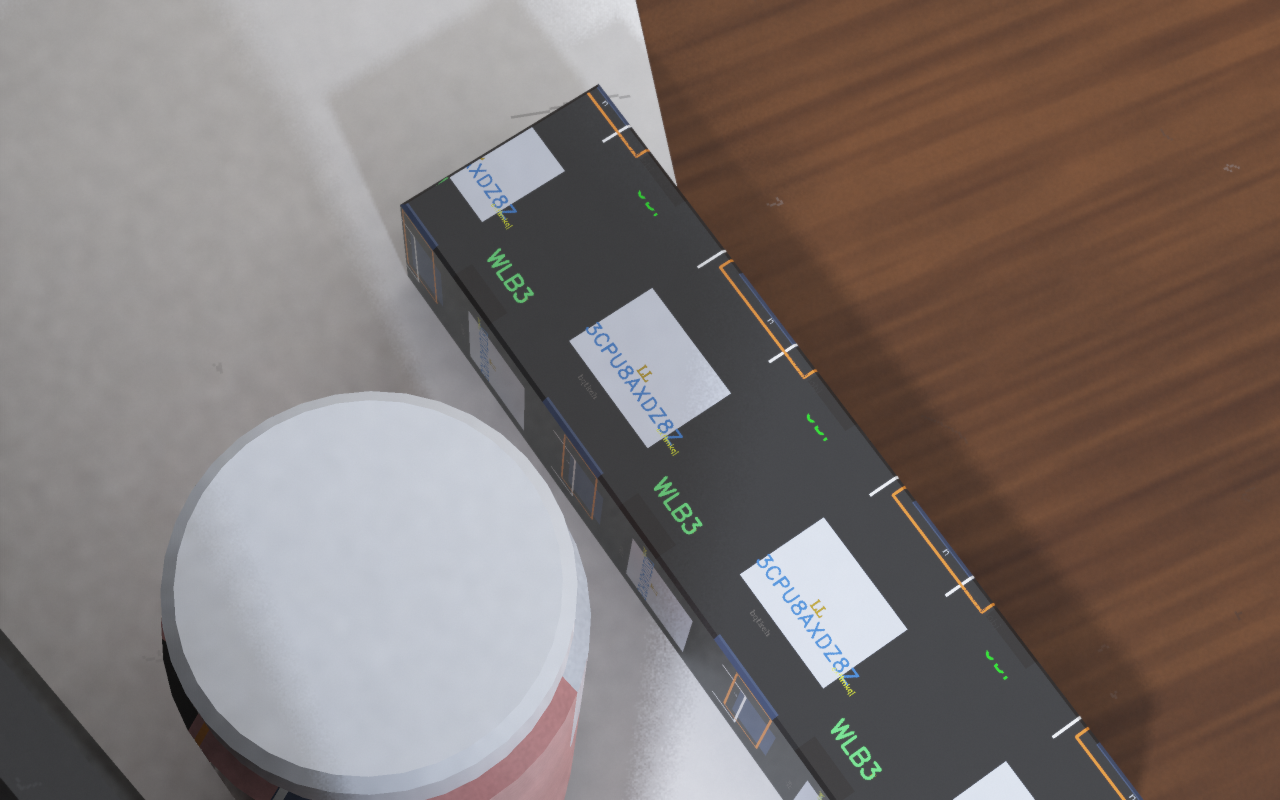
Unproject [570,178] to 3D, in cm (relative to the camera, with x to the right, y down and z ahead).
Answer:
(-1.3, -4.1, 42.8)

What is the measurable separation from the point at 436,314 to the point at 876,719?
0.12 meters

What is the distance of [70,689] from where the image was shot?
1.406ft

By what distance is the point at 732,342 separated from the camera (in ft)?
1.37

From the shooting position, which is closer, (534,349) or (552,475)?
(534,349)

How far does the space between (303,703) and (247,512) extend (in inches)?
1.07

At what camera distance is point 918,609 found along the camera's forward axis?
1.327 feet

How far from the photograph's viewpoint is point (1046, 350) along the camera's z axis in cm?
46.3

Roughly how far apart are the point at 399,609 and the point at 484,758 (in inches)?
0.89

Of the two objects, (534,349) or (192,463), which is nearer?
(534,349)

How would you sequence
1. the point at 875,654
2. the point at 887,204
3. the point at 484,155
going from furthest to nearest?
the point at 887,204 > the point at 484,155 > the point at 875,654

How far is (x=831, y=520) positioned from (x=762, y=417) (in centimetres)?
2.2

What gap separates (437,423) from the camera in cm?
31.7

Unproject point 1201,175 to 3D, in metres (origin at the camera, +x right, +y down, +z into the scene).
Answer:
(0.115, -0.046, 0.477)

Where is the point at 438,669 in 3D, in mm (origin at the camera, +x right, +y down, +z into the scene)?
(-26, 35, 306)

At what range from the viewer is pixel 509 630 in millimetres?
309

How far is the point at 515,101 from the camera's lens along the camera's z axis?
47.2cm

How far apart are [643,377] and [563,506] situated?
41 millimetres

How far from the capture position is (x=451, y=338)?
1.492 ft

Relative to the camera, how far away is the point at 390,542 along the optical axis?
1.023ft

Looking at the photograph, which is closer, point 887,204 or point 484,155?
point 484,155

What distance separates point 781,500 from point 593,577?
0.05 metres

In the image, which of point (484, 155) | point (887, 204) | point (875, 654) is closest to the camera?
point (875, 654)
